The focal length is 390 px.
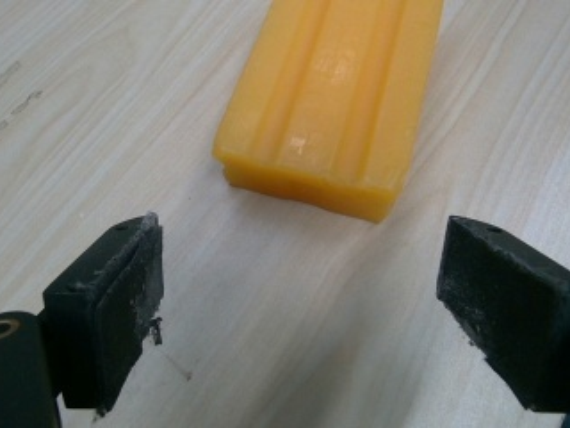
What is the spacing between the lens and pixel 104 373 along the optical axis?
0.216 feet

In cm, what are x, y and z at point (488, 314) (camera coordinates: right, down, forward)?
(4.3, 2.1, 8.3)

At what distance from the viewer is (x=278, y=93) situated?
0.147 m

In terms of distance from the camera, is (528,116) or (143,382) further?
(528,116)

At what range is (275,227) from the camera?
0.161 m

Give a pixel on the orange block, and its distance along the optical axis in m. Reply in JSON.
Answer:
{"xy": [330, 95], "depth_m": 0.146}

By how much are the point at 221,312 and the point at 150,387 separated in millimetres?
37

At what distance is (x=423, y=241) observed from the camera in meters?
0.156

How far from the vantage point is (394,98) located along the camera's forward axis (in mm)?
144

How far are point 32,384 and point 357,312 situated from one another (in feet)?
0.379

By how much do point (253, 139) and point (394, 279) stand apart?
0.075 m

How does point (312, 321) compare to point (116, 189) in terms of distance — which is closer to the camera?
point (312, 321)

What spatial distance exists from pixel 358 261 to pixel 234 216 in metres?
0.054

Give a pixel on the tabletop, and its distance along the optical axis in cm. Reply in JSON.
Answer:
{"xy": [68, 107], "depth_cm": 19.0}

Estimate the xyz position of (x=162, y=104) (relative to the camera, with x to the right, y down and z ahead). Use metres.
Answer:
(-0.060, -0.054, 0.188)

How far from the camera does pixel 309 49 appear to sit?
15.5 centimetres

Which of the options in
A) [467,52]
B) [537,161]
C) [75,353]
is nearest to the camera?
[75,353]

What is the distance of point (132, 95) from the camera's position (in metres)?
0.191

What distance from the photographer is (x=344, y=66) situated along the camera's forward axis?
0.151 m
